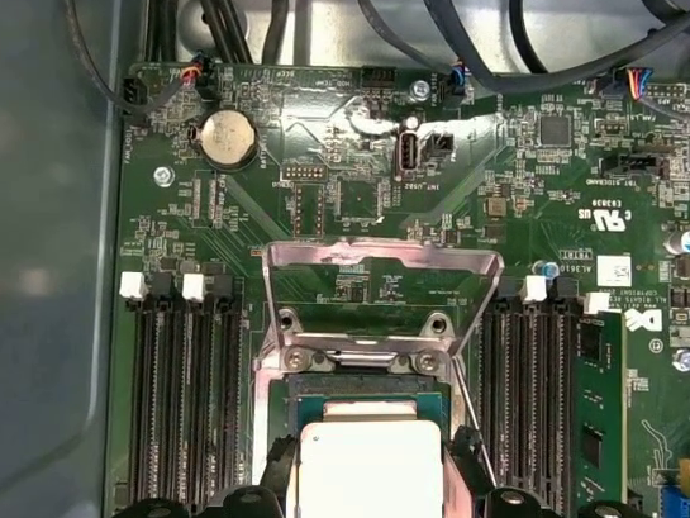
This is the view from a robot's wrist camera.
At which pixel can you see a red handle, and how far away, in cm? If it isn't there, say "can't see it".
can't see it
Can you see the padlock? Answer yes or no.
No
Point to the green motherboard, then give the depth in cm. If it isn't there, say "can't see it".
(356, 191), 18.7 cm
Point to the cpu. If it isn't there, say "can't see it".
(369, 476)
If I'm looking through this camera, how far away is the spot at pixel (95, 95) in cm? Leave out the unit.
16.8
